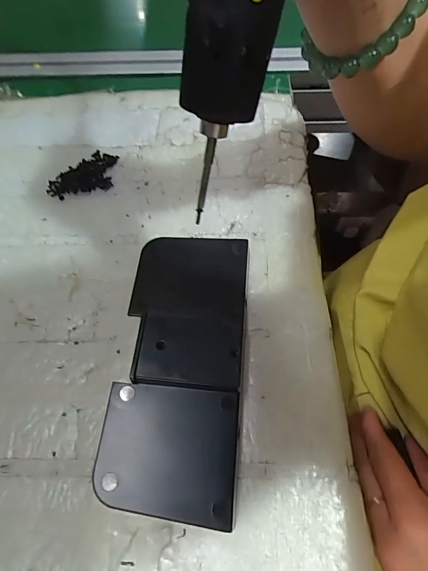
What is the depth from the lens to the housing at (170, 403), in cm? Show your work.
Edges: (179, 237), (161, 518)
Physical size across the view ≈ 16.8 cm
Size in pixels = √((179 − 161)² + (518 − 237)²) = 282 px
Focal length ≈ 350 px
Depth = focal length × physical size / size in pixels = 350 × 16.8 / 282 = 20.9 cm
